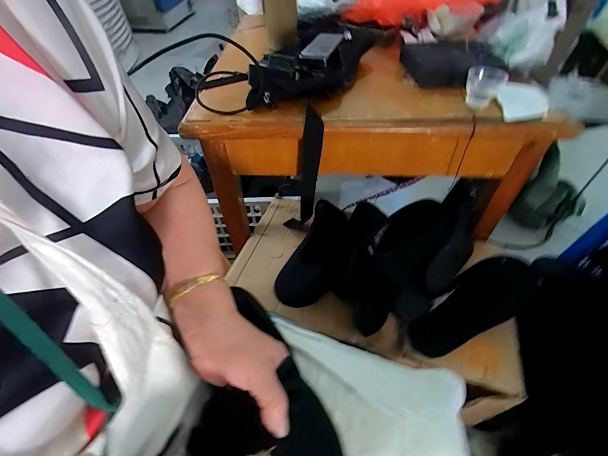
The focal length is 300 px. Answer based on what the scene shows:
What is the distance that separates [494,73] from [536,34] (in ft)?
0.351

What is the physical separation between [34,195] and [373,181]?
1067mm

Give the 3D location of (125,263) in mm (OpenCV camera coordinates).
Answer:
(-126, 25, 211)

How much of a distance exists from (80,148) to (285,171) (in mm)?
391

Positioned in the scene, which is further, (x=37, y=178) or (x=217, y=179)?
(x=217, y=179)

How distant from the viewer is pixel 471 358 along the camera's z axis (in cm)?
49.1

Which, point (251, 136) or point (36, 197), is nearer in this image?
point (36, 197)

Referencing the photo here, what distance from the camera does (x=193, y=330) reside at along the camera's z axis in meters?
0.286

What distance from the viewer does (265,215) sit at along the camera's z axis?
0.737m

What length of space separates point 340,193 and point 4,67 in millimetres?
1098

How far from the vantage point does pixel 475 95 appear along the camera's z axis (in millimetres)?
479

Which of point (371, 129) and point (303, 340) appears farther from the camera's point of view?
point (371, 129)

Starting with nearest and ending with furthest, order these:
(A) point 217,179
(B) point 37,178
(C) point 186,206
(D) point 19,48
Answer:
(D) point 19,48, (B) point 37,178, (C) point 186,206, (A) point 217,179

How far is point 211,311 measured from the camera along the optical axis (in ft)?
0.935

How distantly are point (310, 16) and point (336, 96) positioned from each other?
0.392 m

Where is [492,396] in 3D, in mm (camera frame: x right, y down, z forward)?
(299, 268, 471)

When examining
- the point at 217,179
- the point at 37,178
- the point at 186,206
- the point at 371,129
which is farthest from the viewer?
the point at 217,179

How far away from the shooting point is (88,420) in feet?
0.688

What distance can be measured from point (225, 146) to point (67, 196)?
0.357 m

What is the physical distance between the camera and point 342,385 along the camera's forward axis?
33.2 cm

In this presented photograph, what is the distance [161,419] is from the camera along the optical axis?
26.1cm

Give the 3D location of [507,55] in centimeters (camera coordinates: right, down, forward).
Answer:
(37.8, -32.0, 55.2)

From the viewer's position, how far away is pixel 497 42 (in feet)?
1.783
